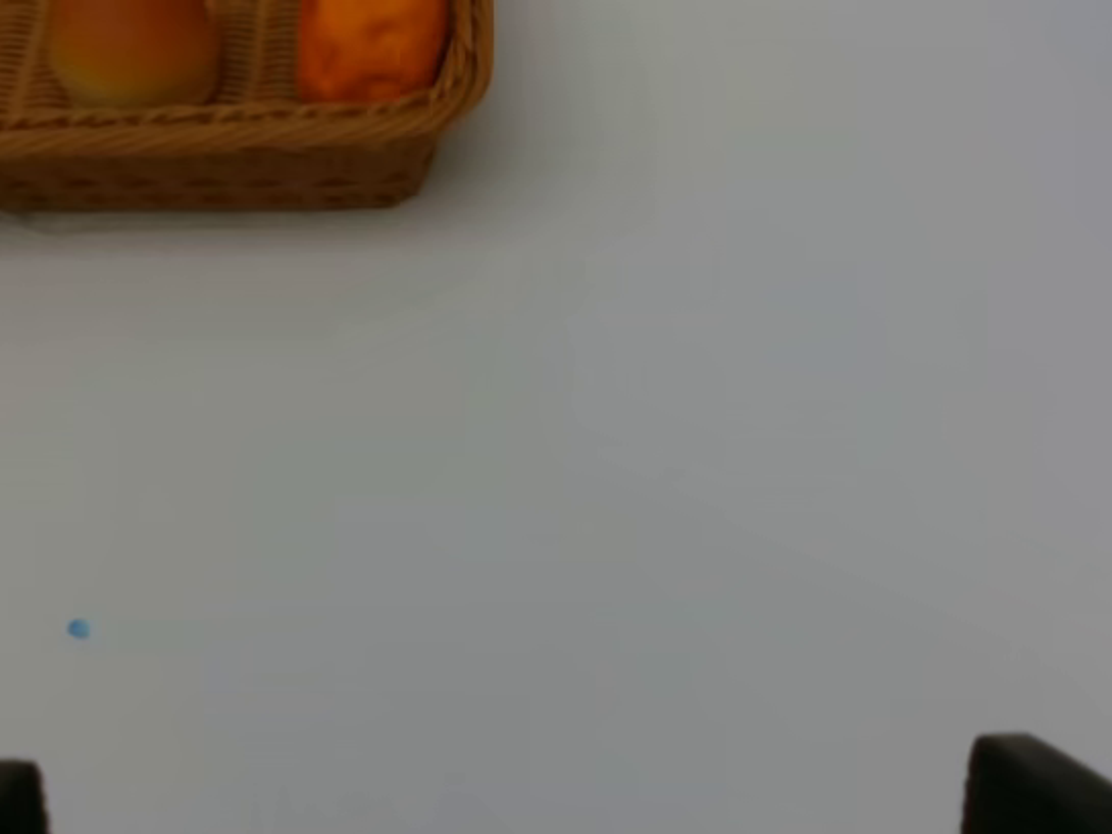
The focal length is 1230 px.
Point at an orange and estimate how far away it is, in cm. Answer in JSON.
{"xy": [368, 45], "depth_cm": 44.4}
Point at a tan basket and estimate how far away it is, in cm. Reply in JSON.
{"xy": [121, 172], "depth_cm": 45.6}
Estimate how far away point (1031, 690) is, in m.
0.38
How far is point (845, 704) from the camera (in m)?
0.38
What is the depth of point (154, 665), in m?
0.40
